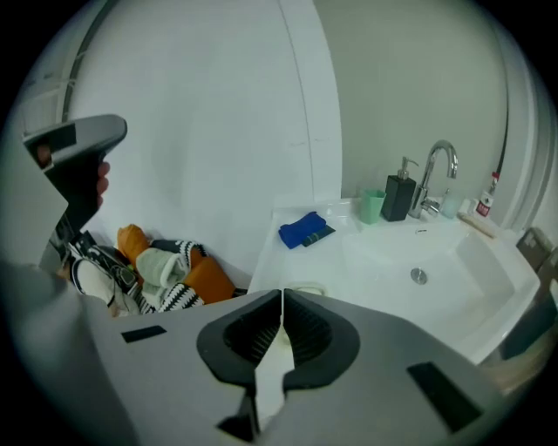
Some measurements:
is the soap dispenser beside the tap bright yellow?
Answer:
no, it's black
What's the distance from my viewpoint to pixel (274, 269), in mm? Digits only.
Answer:
318
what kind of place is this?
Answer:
it looks like a bathroom or washroom with a sink and a counter.
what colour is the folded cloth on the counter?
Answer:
dark blue
Depth to the green cup at pixel (372, 207), please. [mm] Digits only.
Answer:
350
